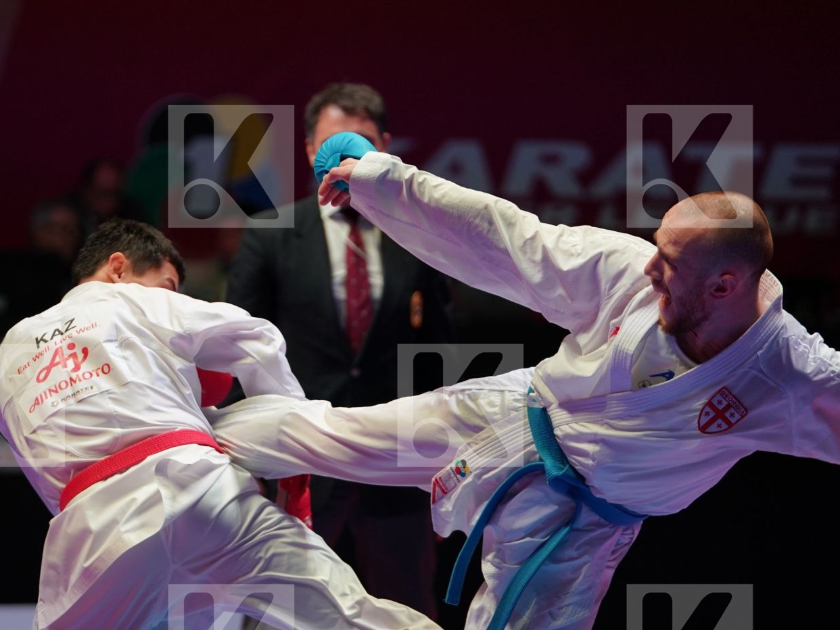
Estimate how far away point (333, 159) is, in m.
9.348
